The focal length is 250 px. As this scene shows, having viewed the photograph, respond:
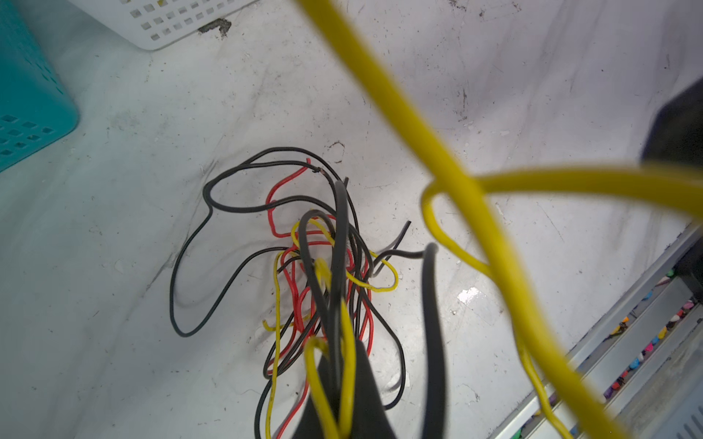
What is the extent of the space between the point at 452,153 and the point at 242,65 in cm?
21.9

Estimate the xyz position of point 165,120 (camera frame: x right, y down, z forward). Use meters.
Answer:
(-0.163, -0.081, 0.225)

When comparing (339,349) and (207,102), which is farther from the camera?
(207,102)

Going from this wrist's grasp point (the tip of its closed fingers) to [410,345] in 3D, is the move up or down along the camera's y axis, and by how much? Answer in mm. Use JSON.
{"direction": "down", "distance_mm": 53}

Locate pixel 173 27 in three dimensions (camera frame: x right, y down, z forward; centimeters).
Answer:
(-15.1, -15.5, 21.8)

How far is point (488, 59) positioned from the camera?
263mm

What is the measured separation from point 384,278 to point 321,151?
0.123 metres

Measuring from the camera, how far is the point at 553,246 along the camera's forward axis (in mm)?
237

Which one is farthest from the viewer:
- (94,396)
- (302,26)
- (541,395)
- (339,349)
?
(302,26)

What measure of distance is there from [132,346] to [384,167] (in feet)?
0.827

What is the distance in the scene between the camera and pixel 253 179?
223 millimetres

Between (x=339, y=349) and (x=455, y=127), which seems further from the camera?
(x=455, y=127)

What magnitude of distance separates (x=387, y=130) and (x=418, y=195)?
67 mm

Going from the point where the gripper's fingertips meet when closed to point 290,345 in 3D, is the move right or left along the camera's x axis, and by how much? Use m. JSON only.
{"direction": "left", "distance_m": 0.044}

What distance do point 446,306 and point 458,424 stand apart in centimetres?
8.8

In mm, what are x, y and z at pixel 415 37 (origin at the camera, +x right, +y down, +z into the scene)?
(74, -175, 260)

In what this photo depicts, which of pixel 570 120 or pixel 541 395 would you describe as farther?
pixel 570 120

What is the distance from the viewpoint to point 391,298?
0.711 feet

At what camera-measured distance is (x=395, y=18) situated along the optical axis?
0.857ft

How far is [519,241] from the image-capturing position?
9.23 inches

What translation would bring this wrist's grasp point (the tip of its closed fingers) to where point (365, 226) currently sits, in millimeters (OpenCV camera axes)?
(19, -42, 131)

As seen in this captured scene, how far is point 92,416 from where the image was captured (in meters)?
0.187

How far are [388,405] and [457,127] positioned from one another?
245 mm

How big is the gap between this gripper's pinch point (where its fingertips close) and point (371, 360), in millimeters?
132

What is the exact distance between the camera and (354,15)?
0.258 meters

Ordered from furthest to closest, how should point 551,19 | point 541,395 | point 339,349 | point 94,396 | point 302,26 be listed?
point 551,19 > point 302,26 > point 541,395 > point 94,396 > point 339,349

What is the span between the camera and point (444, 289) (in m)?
0.222
